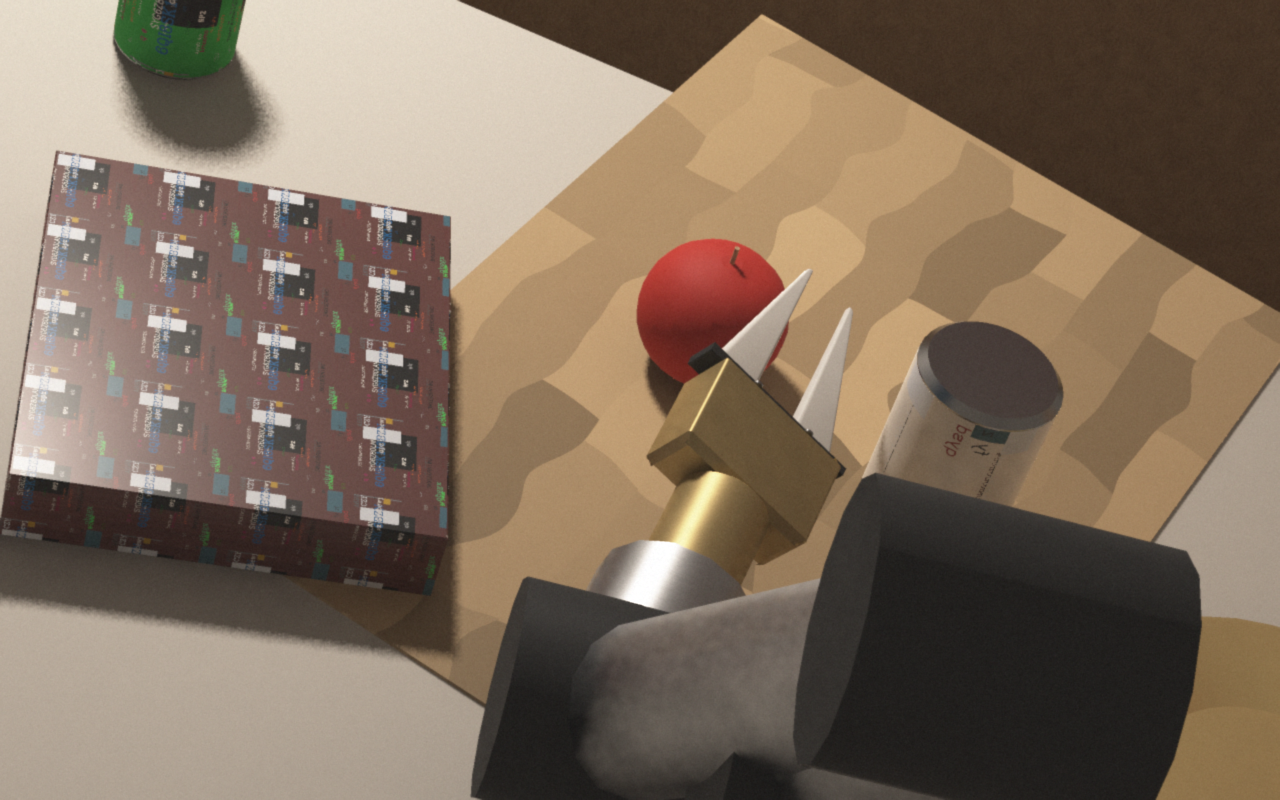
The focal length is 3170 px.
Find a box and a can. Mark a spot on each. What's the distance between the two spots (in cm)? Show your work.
Box: at (236, 377), depth ≈ 149.1 cm
Can: at (970, 413), depth ≈ 150.1 cm
Difference across the image ≈ 34.7 cm
Depth difference = 150.1 - 149.1 = 1.0 cm
Distance = √(difference across the image² + depth difference²) = √(34.7² + 1.0²) = 34.7 cm
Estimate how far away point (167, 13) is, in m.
1.66
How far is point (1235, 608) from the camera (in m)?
1.61
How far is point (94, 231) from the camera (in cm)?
153.7
